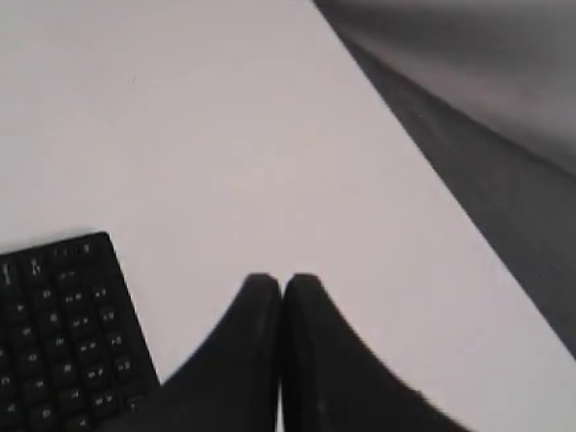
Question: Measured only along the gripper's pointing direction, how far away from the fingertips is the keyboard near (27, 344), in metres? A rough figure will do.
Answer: 0.28 metres

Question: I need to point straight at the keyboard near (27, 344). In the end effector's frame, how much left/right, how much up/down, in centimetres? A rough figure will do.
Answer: Left 17 centimetres, down 19 centimetres

